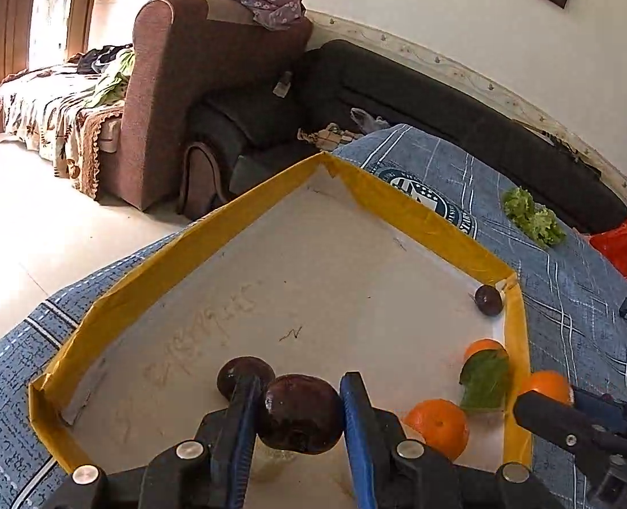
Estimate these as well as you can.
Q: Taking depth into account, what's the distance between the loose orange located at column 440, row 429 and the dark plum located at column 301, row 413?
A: ~99 mm
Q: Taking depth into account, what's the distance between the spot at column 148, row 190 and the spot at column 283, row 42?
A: ~894 mm
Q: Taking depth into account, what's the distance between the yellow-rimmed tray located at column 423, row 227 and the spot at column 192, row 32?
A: ~1119 mm
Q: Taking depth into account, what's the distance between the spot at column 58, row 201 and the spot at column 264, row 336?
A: ~1615 mm
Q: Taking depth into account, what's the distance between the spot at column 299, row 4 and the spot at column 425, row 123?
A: ~757 mm
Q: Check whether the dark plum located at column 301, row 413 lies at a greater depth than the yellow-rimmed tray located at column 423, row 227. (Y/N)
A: N
